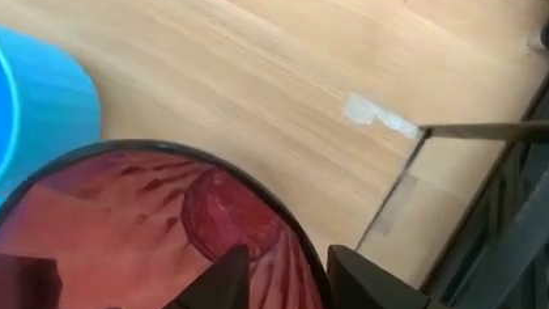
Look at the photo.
[request] At what distance from the camera does pixel (x=46, y=157) appear?
[A] 97 mm [B] 374 mm [C] 190 mm
[reply] C
[request] what is distance of pixel (x=484, y=156) to the camera
[A] 123 mm [B] 288 mm [C] 80 mm [D] 188 mm
[reply] B
[request] Depth reading at pixel (x=199, y=42)?
[A] 475 mm [B] 246 mm [C] 128 mm
[reply] B
[request] Which is further into the scene, pixel (x=450, y=42) or pixel (x=407, y=293)?
[A] pixel (x=450, y=42) [B] pixel (x=407, y=293)
[reply] A
[request] In this picture, how far from the camera is pixel (x=459, y=223)?
[A] 289 mm [B] 159 mm
[reply] A
[request] What's the as-the-crow-flies distance from pixel (x=407, y=293) to pixel (x=484, y=156)?
[A] 242 mm [B] 363 mm [C] 545 mm [D] 161 mm
[reply] A
[request] How far is it from pixel (x=450, y=42) over to pixel (x=459, y=223)?
[A] 119 mm [B] 81 mm
[reply] A
[request] Please report the distance between the lens and pixel (x=290, y=7).
[A] 157 mm [B] 288 mm [C] 528 mm
[reply] B
